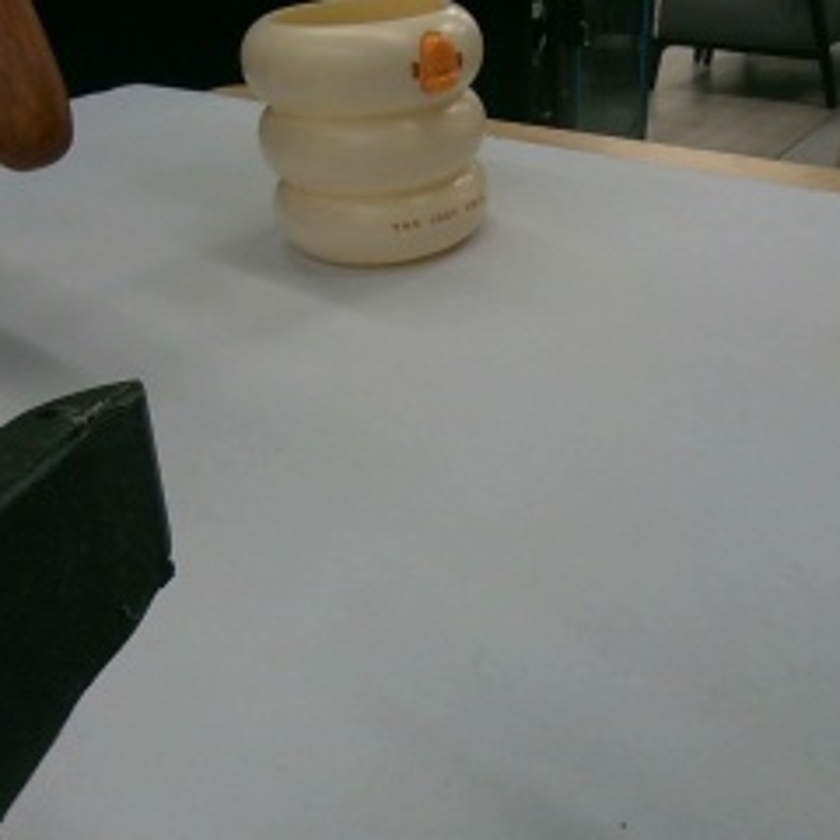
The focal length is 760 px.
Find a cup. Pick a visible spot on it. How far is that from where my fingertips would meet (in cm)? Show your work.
Where the fingertips would meet: at (545, 464), depth ~ 11.2 cm
Cup: at (372, 134), depth ~ 31.0 cm
Ahead = object depth - fingertip depth = 31.0 - 11.2 = 19.8 cm
Right of the fingertips ~ -5.5 cm
Down from the fingertips ~ -12.3 cm
Total distance = sqrt(ahead**2 + right**2 + down**2) = sqrt(19.8**2 + (-5.5)**2 + (-12.3)**2) = 23.9 cm
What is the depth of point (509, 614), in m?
0.18
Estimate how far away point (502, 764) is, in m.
0.15
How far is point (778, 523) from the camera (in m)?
0.20
